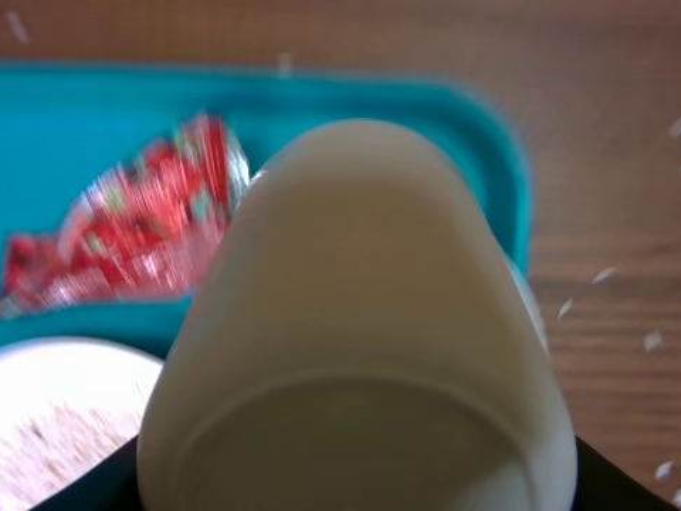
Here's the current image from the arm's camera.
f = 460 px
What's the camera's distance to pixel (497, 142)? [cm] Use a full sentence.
The range from the camera to pixel (497, 142) is 18.3 centimeters.
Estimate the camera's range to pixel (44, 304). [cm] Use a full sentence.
Pixel (44, 304) lies at roughly 19.2 centimeters from the camera.
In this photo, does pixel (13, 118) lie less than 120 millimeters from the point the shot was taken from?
no
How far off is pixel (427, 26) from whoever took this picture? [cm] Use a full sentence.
Along the camera's viewing axis, pixel (427, 26) is 20.0 centimeters out.
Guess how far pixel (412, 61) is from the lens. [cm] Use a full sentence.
Relative to the camera, pixel (412, 61) sits at a depth of 20.1 centimeters.
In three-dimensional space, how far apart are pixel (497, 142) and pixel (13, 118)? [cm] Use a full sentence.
The straight-line distance between pixel (497, 142) and pixel (13, 118) is 21.8 centimeters.
